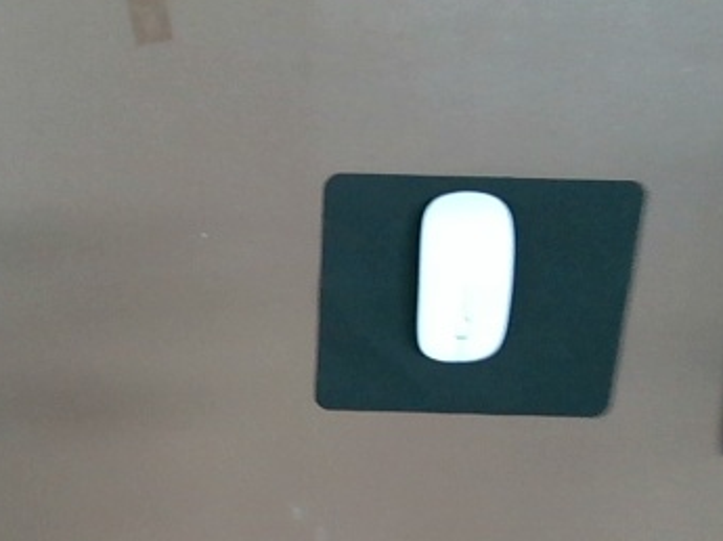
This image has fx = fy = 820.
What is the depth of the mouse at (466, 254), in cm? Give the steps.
Actual size ≈ 11.3 cm
Edges: (466, 191), (466, 361)
Apparent size = 361 − 191 = 170 px
Distance = focal length × actual size / apparent size = 820 × 11.3 / 170 = 54.5 cm
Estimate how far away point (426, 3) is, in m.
0.49
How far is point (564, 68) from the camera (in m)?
0.49
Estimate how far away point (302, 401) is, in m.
0.57
